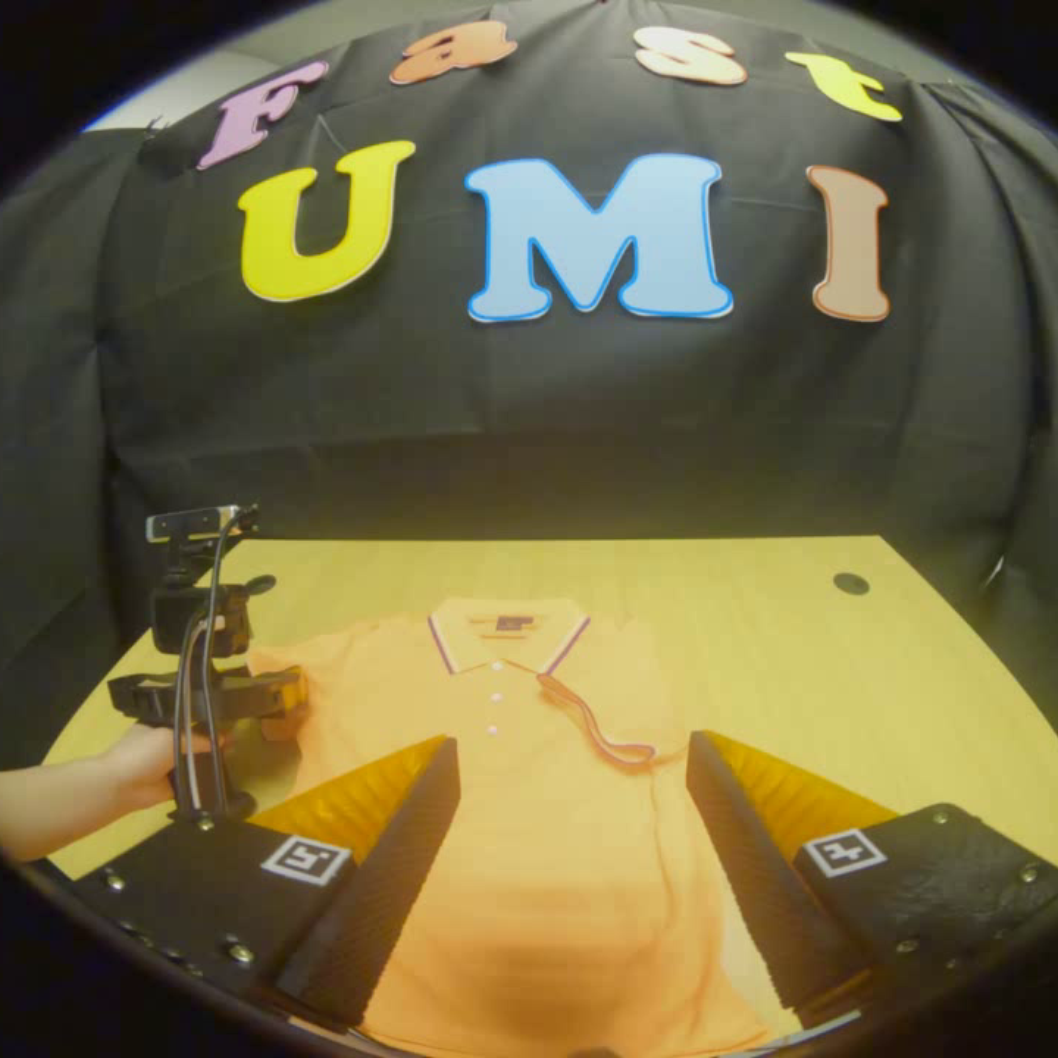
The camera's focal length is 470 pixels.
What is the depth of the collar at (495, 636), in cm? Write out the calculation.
Physical span ≈ 15.5 cm
Edges: (432, 636), (579, 636)
Span in pixels = 579 - 432 = 147 px
Depth = focal length * physical span / span in pixels = 470 * 15.5 / 147 = 49.6 cm
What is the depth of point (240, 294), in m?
0.503
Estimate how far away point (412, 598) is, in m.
0.542
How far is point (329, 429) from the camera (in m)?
0.614
